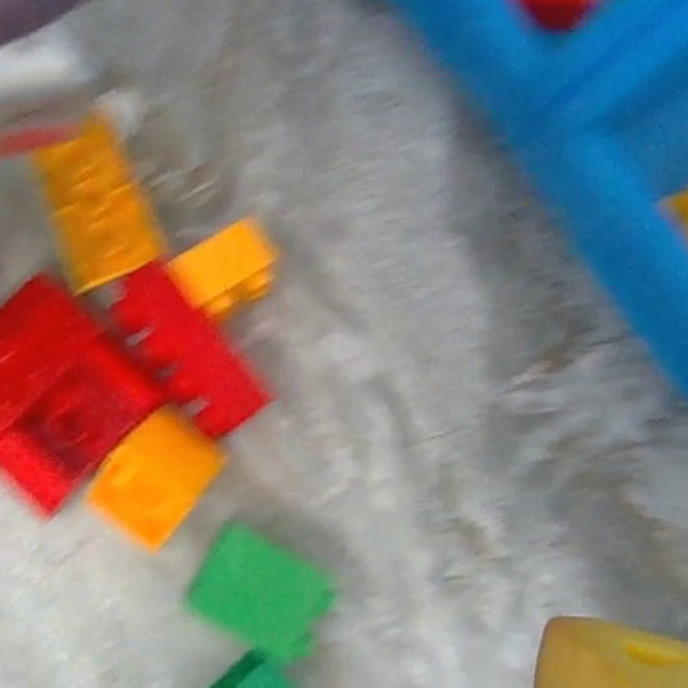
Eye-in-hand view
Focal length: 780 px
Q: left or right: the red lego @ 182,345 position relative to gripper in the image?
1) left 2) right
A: 1) left
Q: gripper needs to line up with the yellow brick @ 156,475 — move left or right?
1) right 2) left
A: 2) left
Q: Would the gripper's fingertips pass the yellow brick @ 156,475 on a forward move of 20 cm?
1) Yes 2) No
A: 1) Yes
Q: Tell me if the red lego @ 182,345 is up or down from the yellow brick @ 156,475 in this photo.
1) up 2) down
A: 1) up
